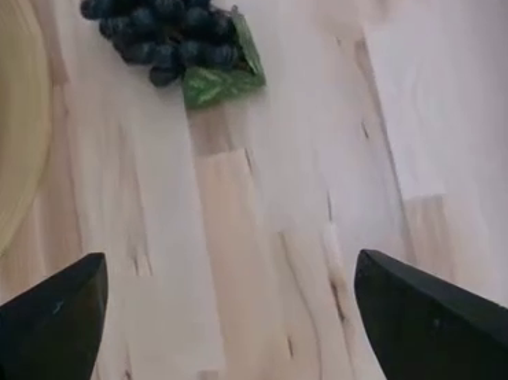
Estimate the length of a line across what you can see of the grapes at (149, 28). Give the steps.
Actual size ≈ 10.0 cm
Edges: (98, 22), (237, 39)
Size in pixels = √((237 − 98)² + (39 − 22)²) = 140 px
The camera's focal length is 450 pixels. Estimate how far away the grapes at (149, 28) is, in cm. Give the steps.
Distance from the camera = focal length × actual size / size in pixels = 450 × 10.0 / 140 = 32.1 cm
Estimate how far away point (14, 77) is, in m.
0.372
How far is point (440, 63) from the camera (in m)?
0.285
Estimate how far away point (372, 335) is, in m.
0.095
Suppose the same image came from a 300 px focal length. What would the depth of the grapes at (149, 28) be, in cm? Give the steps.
Distance from the camera = focal length × actual size / size in pixels = 300 × 10.0 / 140 = 21.4 cm
